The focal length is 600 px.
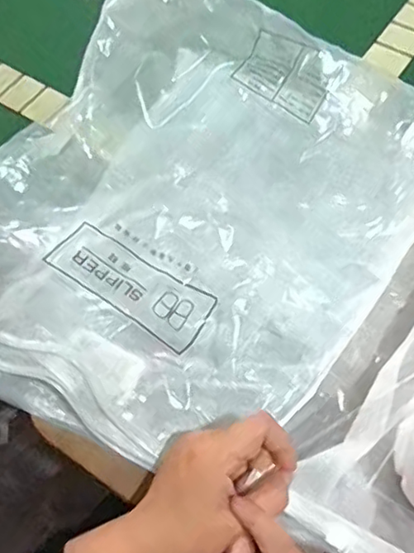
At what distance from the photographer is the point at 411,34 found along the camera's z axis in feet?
1.842

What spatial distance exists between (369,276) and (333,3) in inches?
11.92

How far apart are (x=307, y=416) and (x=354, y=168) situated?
0.647ft

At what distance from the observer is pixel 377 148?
47.4cm

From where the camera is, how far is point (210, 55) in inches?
19.58

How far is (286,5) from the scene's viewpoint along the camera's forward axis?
58.2 centimetres

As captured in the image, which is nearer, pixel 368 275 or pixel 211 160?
pixel 368 275

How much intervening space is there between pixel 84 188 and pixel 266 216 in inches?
5.77

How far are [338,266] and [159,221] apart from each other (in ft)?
0.460

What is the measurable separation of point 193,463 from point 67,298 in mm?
145

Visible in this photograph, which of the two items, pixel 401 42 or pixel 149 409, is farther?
pixel 401 42

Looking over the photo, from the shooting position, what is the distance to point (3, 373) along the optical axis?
0.416 meters

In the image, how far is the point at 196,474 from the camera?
348mm

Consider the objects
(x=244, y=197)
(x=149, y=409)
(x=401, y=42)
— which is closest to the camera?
(x=149, y=409)

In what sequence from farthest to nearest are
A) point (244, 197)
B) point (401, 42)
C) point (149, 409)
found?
point (401, 42) → point (244, 197) → point (149, 409)

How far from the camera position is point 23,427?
1072 mm

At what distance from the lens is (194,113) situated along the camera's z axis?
0.495 m

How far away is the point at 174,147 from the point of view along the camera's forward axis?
0.488 m

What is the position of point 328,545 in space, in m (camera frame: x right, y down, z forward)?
(0.075, 0.165, 0.359)

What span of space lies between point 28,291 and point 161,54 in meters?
0.221

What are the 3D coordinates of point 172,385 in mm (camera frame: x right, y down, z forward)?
(-24, 78, 420)

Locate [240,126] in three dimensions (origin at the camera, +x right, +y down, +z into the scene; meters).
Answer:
(0.027, -0.122, 0.493)

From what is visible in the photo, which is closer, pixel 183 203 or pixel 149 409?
pixel 149 409
